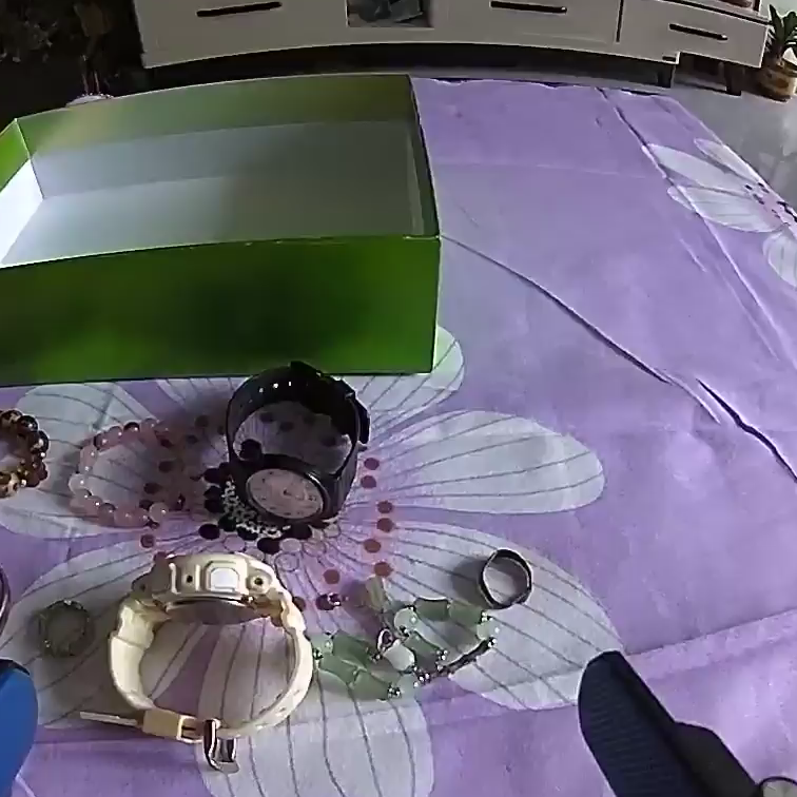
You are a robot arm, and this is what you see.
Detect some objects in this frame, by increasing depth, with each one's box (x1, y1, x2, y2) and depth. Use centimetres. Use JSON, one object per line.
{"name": "cream wristwatch", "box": [79, 551, 314, 771], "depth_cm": 19.0}
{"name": "ring", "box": [37, 600, 93, 657], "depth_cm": 22.8}
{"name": "ring", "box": [477, 549, 532, 610], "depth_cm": 23.0}
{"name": "black wristwatch", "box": [225, 362, 369, 528], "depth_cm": 23.4}
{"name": "pink bead bracelet", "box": [67, 422, 175, 528], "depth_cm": 25.8}

